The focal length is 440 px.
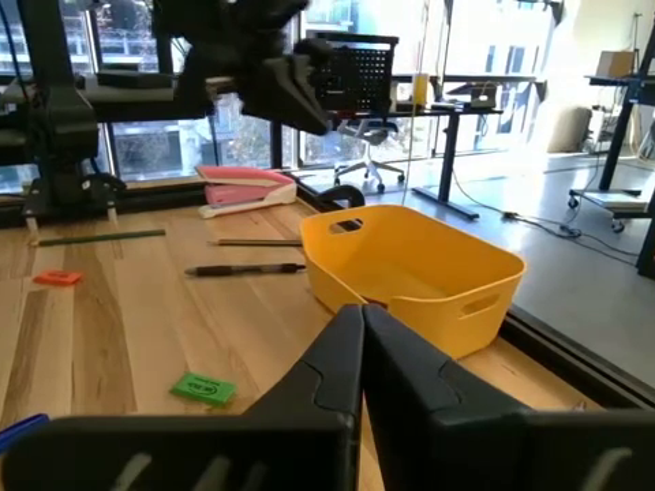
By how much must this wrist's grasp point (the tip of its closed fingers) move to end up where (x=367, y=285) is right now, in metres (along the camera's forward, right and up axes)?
(0.396, 0.037, -0.027)

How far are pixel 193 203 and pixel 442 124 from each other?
12.227ft

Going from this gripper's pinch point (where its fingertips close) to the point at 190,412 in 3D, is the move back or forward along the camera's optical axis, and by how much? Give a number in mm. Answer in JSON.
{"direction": "forward", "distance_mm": 214}

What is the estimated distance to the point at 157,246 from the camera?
1.937 feet

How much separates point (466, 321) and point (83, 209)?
0.575 m

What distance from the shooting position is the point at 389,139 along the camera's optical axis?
3.986m

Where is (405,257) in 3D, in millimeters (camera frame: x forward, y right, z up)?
(531, 94, -14)

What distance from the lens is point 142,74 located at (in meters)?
1.120

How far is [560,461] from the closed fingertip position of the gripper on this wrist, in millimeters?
74

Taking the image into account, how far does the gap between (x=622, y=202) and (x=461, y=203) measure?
3.750 feet

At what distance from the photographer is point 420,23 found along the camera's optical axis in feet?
12.437

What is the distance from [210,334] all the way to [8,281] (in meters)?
0.265

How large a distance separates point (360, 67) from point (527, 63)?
9.680ft

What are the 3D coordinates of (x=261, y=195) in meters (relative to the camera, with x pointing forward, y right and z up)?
(0.733, -0.109, 0.083)

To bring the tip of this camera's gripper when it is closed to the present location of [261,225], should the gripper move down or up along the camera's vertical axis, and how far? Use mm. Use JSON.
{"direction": "up", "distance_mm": 49}

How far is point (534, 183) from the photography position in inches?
164.21

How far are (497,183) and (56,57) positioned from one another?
4.071 metres

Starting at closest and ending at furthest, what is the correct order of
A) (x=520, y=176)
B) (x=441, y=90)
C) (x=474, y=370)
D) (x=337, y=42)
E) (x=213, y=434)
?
(x=213, y=434)
(x=474, y=370)
(x=337, y=42)
(x=441, y=90)
(x=520, y=176)

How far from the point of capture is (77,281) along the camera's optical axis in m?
0.496

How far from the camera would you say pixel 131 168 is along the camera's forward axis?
3.281m

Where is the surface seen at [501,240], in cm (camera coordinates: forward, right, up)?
(291.1, 114.5, 3.1)

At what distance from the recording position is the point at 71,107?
0.601 m

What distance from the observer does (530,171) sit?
15.061 feet

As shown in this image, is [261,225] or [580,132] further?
[580,132]

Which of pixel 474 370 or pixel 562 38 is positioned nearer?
pixel 474 370

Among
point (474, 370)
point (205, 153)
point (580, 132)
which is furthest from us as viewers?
point (580, 132)

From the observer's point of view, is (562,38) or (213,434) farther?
(562,38)
